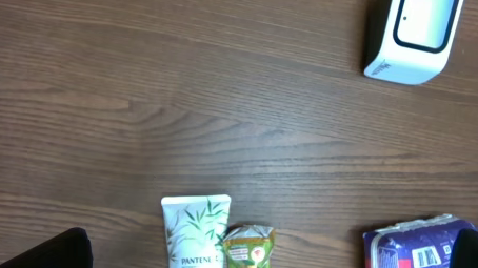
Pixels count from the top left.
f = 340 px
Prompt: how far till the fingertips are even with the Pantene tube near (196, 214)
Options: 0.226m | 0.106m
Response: 0.226m

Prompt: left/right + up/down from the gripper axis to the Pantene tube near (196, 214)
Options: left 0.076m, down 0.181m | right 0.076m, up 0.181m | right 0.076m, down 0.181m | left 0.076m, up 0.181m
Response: left 0.076m, down 0.181m

